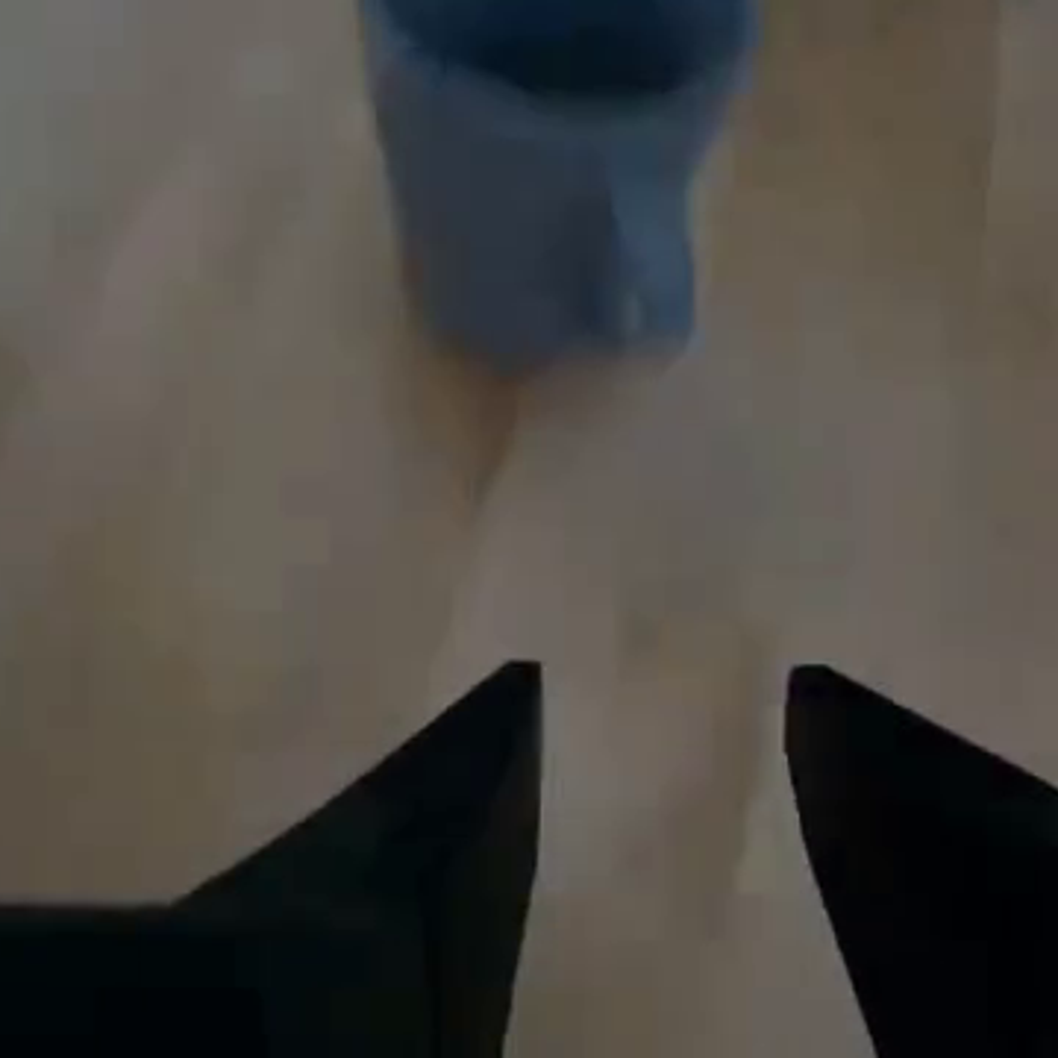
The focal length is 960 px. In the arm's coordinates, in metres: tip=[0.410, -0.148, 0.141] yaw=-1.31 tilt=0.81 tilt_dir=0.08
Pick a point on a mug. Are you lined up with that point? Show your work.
Mug: pixel (542, 221)
Going straight down, the gripper lands at: (515, 852)
Offset right in the image ~ -0.007 m (measured parallel to the ground, though from here the point appears right of the landing spot)
Offset up in the image ~ 0.130 m
Image right, in the arm's axes = (cos(yaw), sin(yaw)) = (cos(-1.31), sin(-1.31)) = (0.258, -0.966)
Image up, in the arm's axes = (-sin(yaw), cos(yaw)) = (0.966, 0.258)
Move = offset right * image right + offset up * image up = -0.007 * (0.258, -0.966) + 0.130 * (0.966, 0.258) = (0.124, 0.040) m
Target = tip + move = (0.410, -0.148) + (0.124, 0.040) = (0.534, -0.108) m
Distance to move = sqrt(0.124**2 + 0.040**2) = 0.130 m
Lined up (within 0.02 m)? 0.130 >= 0.02, so no
